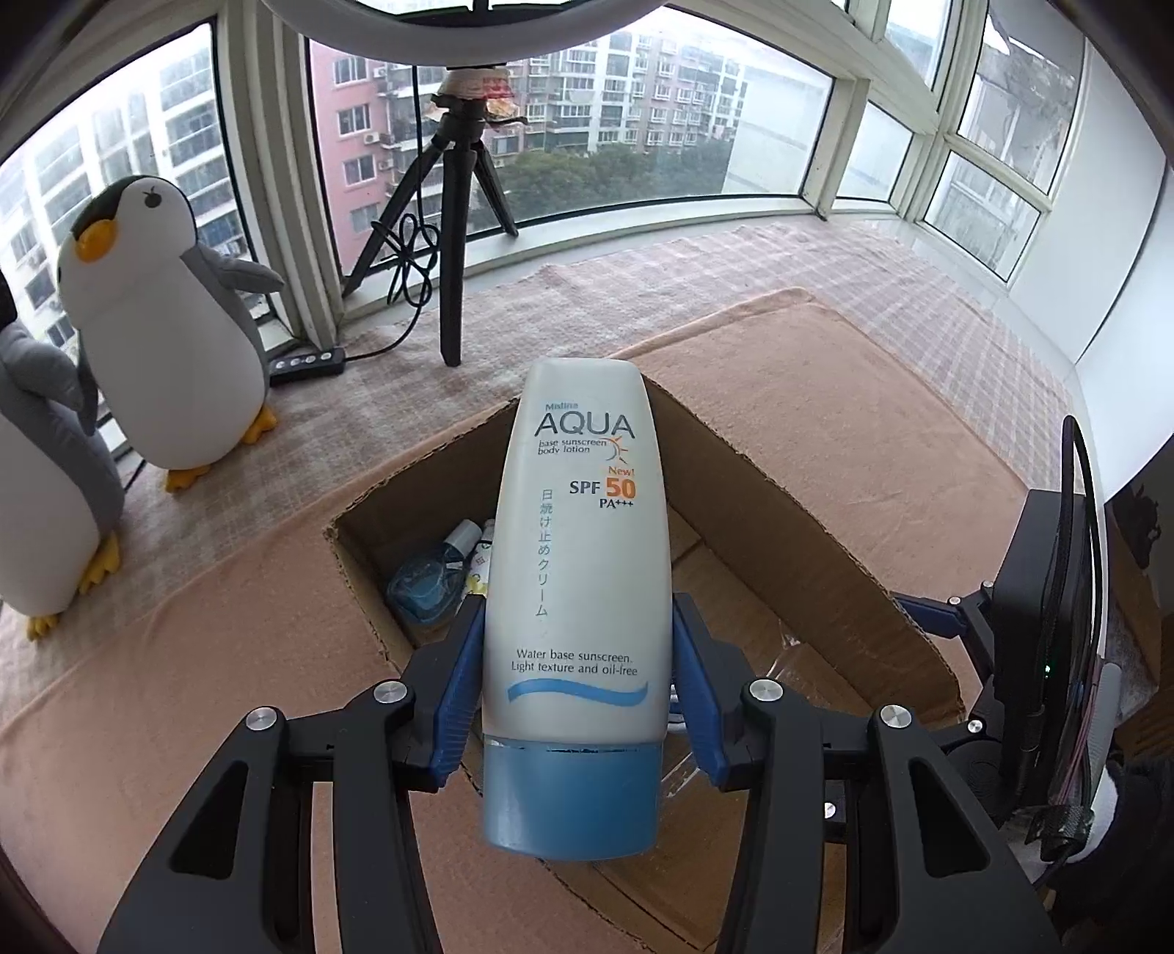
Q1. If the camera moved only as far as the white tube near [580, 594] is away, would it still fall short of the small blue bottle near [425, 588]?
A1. yes

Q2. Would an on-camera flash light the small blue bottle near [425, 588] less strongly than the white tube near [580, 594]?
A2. yes

